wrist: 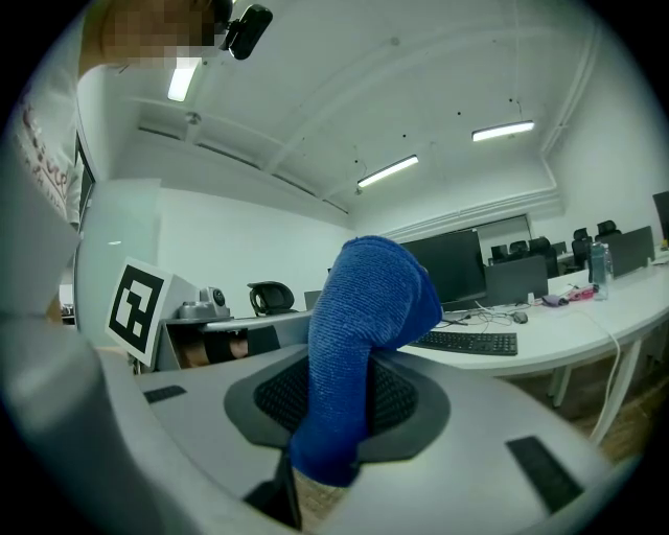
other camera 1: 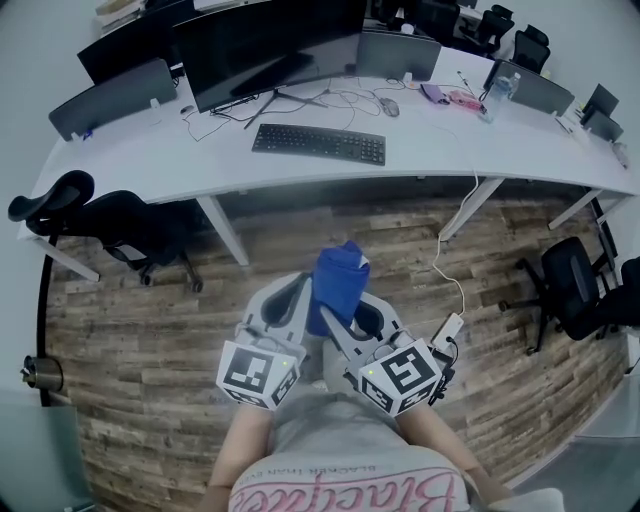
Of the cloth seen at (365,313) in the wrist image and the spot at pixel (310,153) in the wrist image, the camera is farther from the spot at pixel (310,153) in the wrist image.
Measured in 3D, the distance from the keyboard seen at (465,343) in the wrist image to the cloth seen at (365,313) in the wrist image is 0.62 m.
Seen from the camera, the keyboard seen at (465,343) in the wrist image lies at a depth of 0.44 m.
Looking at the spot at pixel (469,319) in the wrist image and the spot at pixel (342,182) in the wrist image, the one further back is the spot at pixel (342,182) in the wrist image.
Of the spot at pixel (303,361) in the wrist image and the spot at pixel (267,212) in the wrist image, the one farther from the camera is the spot at pixel (267,212) in the wrist image.
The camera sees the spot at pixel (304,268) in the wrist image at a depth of 2.80 m.
